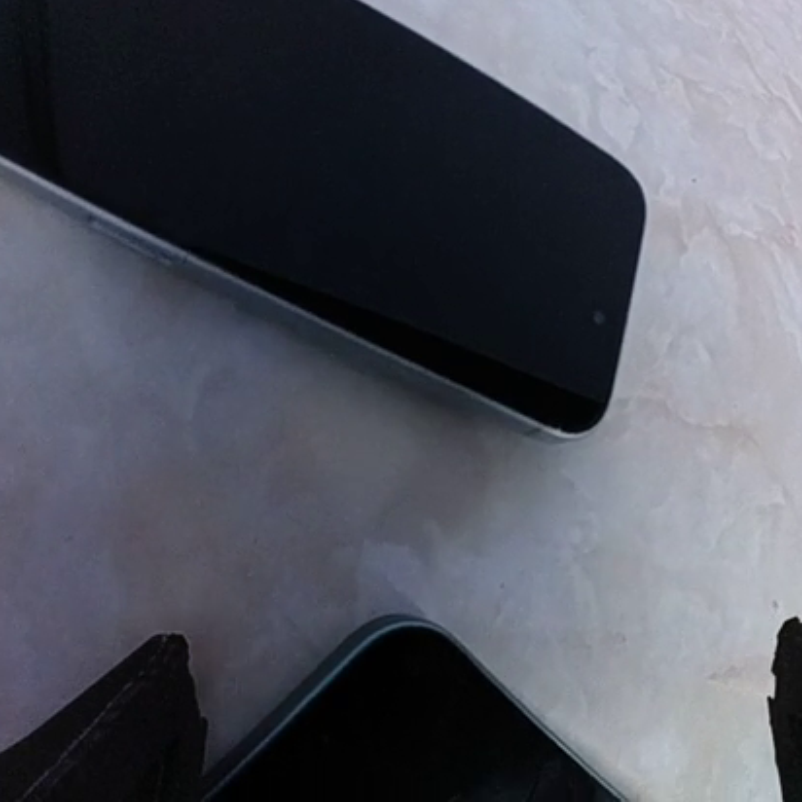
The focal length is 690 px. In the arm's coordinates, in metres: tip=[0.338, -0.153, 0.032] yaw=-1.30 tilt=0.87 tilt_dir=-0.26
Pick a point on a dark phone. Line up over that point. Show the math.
Dark phone: pixel (401, 719)
Going straight down, the gripper lands at: (417, 651)
Gap right in the image ≈ -0.003 m
Gap up in the image ≈ -0.013 m
Image right, in the arm's axes = (cos(yaw), sin(yaw)) = (cos(-1.30), sin(-1.30)) = (0.267, -0.964)
Image up, in the arm's axes = (-sin(yaw), cos(yaw)) = (0.964, 0.267)
Move = gap right * image right + gap up * image up = -0.003 * (0.267, -0.964) + (-0.013) * (0.964, 0.267) = (-0.013, -0.001) m
New position = tip + move = (0.338, -0.153) + (-0.013, -0.001) = (0.325, -0.154) m
Distance to move = sqrt((-0.013)^2 + (-0.001)^2) = 0.013 m
Lined up before the move (within 0.02 m)? 0.013 < 0.02, so yes
